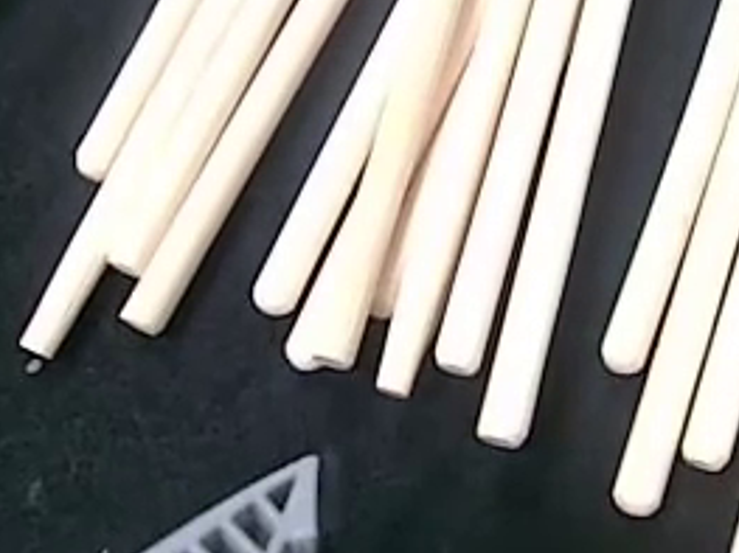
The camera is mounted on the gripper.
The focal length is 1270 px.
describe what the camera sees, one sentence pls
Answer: Several groups of pale, thin wooden sticks lie on a dark surface, with a light grey slotted pointed piece poking in at the bottom edge.
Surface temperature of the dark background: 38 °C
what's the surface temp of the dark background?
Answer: The dark background's surface is at 38 °C.
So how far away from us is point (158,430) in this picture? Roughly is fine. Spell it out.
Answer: Seven inches
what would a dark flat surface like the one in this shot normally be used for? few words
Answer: putting things on
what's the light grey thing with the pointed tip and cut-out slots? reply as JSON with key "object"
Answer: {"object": "probably a gripper finger"}
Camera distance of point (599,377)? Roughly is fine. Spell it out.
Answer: Seven inches
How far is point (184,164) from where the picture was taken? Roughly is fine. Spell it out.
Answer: Seven inches
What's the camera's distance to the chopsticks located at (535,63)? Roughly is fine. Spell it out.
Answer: Seven inches
